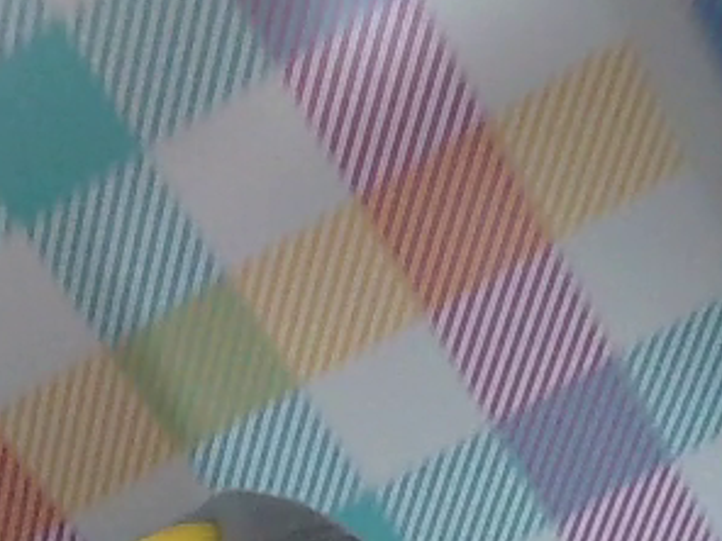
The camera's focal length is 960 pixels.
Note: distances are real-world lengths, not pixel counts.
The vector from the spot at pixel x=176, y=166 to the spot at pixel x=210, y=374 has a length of 0.13 metres.
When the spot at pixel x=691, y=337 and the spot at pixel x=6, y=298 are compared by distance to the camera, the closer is the spot at pixel x=6, y=298.
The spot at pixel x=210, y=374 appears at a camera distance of 0.58 metres.
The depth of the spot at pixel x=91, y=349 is 0.57 metres.
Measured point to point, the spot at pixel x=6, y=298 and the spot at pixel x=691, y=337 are 0.42 metres apart.
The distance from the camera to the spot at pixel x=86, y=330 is 0.56 metres.
